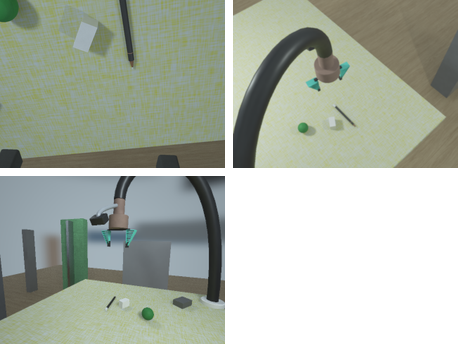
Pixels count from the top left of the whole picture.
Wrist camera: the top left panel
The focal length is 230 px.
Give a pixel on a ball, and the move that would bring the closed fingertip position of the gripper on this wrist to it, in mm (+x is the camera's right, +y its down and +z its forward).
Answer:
(1, 9), offset (-130, -137, 166)

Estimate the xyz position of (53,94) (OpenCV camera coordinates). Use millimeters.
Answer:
(-110, 19, 418)

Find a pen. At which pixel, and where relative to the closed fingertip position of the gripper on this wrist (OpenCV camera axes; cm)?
[127,31], offset (3.5, -11.9, 21.8)

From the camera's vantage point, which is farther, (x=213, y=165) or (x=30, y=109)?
(x=213, y=165)

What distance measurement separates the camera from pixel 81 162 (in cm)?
194.7

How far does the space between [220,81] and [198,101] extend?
0.173ft

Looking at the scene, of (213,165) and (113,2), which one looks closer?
(113,2)

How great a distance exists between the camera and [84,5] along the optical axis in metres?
0.33

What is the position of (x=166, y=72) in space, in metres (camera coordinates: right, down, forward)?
(0.093, -0.020, 0.392)

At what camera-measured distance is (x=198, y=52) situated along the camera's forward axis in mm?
370

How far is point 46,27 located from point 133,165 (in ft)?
6.02

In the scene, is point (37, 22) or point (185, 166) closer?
point (37, 22)

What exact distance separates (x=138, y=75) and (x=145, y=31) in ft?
0.27

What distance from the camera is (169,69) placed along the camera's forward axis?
1.276 feet

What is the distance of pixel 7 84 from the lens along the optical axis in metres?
0.41

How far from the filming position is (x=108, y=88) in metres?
0.41

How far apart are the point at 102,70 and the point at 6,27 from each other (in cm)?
16.6

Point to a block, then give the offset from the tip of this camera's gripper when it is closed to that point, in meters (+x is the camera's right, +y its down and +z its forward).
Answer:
(85, 33), offset (-0.025, -0.112, 0.199)

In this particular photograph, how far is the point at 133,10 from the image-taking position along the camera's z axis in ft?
1.09

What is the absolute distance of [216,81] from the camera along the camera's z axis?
1.325 feet
